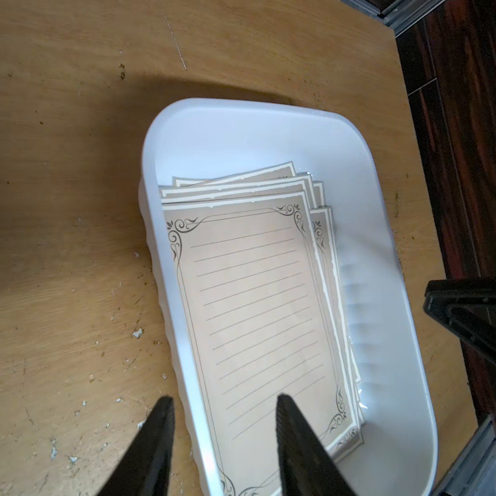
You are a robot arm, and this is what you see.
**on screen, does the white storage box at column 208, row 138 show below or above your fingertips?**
Above

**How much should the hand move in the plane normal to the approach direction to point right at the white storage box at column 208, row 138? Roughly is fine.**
Left: 1 centimeter, then up: 6 centimeters

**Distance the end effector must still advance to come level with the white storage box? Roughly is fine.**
~16 centimeters

